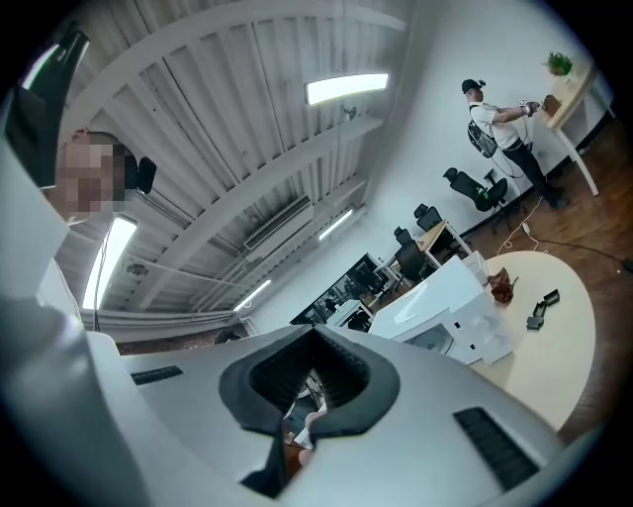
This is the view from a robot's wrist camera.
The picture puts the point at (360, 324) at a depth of 2.86 m.
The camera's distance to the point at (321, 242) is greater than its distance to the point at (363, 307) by 1.87 m.
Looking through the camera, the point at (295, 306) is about 4.00 m away.
